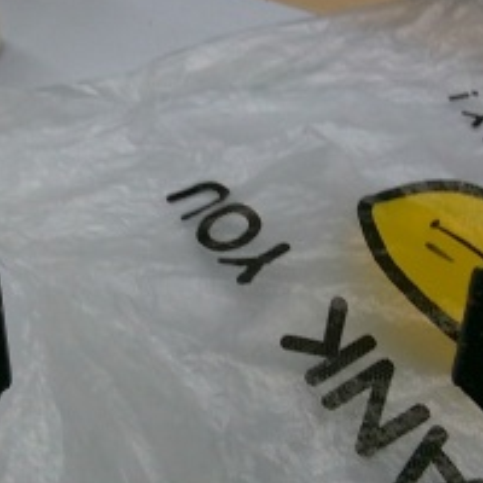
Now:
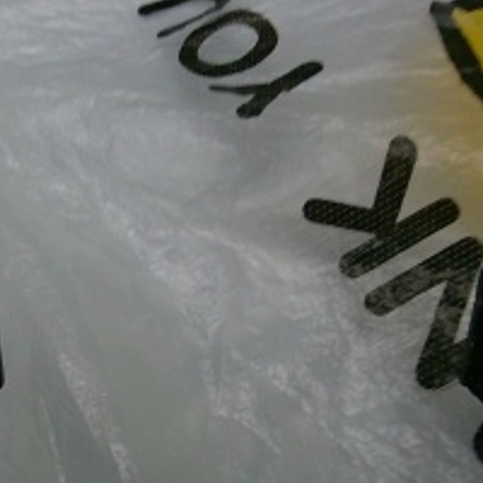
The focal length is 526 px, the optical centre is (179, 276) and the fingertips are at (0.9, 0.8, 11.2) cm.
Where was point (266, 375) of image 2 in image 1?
[261, 450]
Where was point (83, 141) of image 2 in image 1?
[136, 296]
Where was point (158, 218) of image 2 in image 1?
[186, 347]
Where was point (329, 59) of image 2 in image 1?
[294, 241]
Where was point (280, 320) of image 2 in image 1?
[268, 414]
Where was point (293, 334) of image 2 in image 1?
[277, 423]
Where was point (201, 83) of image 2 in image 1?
[212, 256]
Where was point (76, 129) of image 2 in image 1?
[131, 288]
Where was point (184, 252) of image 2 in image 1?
[205, 369]
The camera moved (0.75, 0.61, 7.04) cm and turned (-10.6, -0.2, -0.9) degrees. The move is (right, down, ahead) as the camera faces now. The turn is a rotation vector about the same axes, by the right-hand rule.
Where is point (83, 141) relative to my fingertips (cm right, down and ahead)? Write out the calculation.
Match in image 1: (136, 296)
Lens distortion: small
Corrected for the turn = (136, 296) rotated by (10.6, 0.2, 0.9) degrees = (138, 197)
Disparity in y = 197 - 141 = 56 px
Pixels from centre = 197 - 276 = -79 px
Depth = (focal length · move down - pixels from centre · move ahead) / disparity = (526 · 0.61 - (-79) · 7.04) / 56 = (320.86 - (-556.16)) / 56 = 877.02 / 56 = 15.7 cm
Right of the camera = (x - centre x) · depth / focal length = (83 - 179) · 15.7 / 526 = -2.9 cm
Down from the camera = (y - centre y) · depth / focal length = (141 - 276) · 15.7 / 526 = -4.0 cm
Offset = (right, down, depth) - fingertips = (-2.9, -4.0, 15.7) - (0.9, 0.8, 11.2) = (-3.8, -4.8, 4.5) cm
Between the fingers? no
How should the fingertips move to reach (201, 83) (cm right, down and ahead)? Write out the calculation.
Match in image 1: (212, 256)
Lens distortion: small
Corrected for the turn = (212, 256) rotated by (10.6, 0.2, 0.9) degrees = (216, 157)
Disparity in y = 157 - 83 = 74 px
Pixels from centre = 157 - 276 = -119 px
Depth = (focal length · move down - pixels from centre · move ahead) / disparity = (526 · 0.61 - (-119) · 7.04) / 74 = (320.86 - (-837.76)) / 74 = 1158.62 / 74 = 15.7 cm
Right of the camera = (x - centre x) · depth / focal length = (201 - 179) · 15.7 / 526 = 0.7 cm
Down from the camera = (y - centre y) · depth / focal length = (83 - 276) · 15.7 / 526 = -5.8 cm
Offset = (right, down, depth) - fingertips = (0.7, -5.8, 15.7) - (0.9, 0.8, 11.2) = (-0.2, -6.6, 4.5) cm
Between the fingers? no
